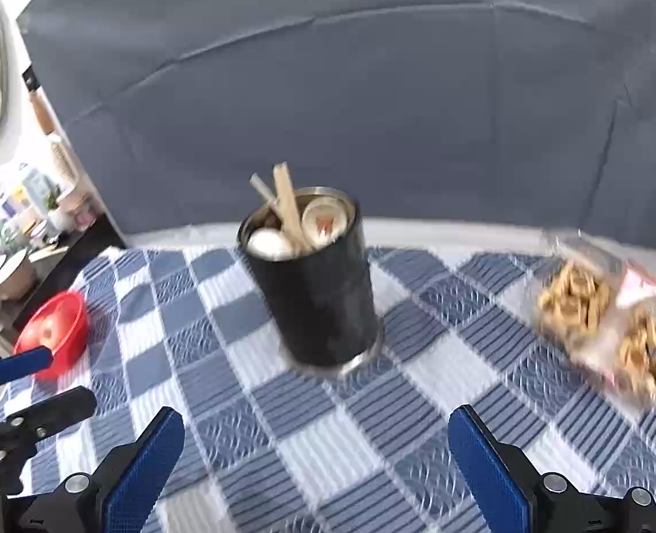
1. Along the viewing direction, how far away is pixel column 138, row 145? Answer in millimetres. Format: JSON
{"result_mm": 551}
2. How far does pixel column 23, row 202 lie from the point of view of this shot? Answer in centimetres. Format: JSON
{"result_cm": 66.7}
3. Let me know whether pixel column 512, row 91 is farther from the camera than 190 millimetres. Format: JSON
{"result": true}
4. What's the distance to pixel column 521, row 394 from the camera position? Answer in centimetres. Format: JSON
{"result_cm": 29.4}
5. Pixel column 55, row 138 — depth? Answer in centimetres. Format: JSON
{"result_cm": 56.2}
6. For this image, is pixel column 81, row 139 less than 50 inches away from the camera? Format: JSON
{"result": true}
